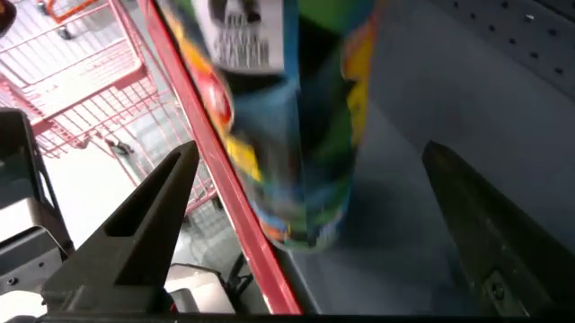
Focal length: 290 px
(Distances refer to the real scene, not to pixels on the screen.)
Measured point to point, pixel (76, 293) and pixel (424, 205) are 21.9cm apart.
The z-distance from the camera to pixel (484, 190) is 9.2cm.
Between pixel (430, 252) and pixel (140, 170), the distance is 137.0cm.
